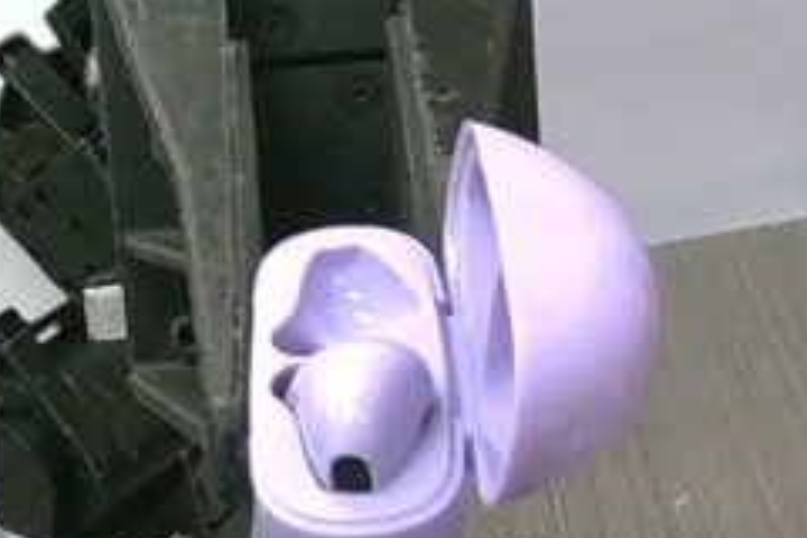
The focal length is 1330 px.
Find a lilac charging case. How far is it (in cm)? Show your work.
Pixel: (415, 381)
Endpoints: (256, 533), (598, 185)
Size in pixels = sqrt((598 - 256)**2 + (533 - 185)**2) = 488 px
True size ~ 4.7 cm
Distance = focal length * true size / size in pixels = 1330 * 4.7 / 488 = 12.8 cm
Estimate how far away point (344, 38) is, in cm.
20.8
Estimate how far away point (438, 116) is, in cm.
17.6
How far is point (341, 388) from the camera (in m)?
0.12
